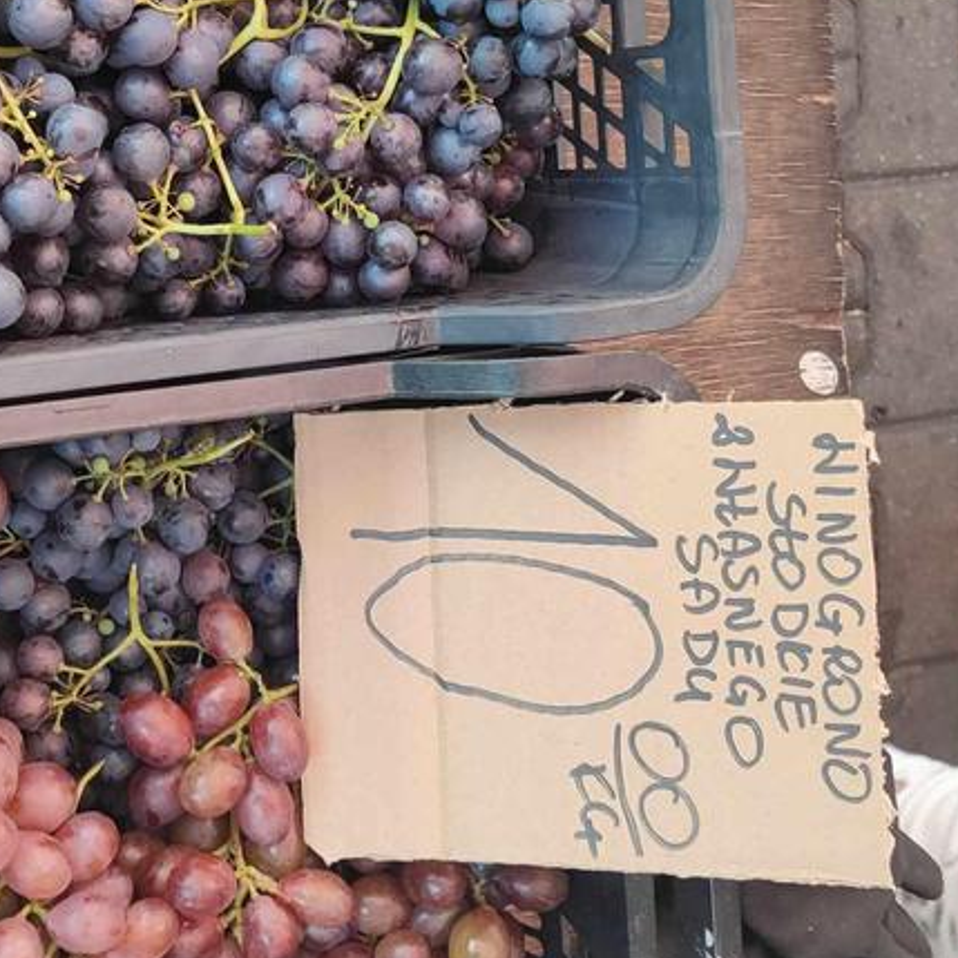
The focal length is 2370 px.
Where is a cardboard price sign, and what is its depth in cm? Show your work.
Position in the image: (592, 637)
Opposite edges: (302, 597), (883, 682)
Size in the image = sqrt((883 - 302)^2 + (682 - 597)^2) = 587 px
Physical size: about 17.9 cm
Depth = focal length * physical size / size in the image = 2370 * 17.9 / 587 = 72.3 cm
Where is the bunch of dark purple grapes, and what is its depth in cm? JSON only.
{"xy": [128, 577], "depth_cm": 70.9}
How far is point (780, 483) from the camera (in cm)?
71.8
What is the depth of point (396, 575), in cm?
73.1
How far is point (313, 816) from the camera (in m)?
0.727
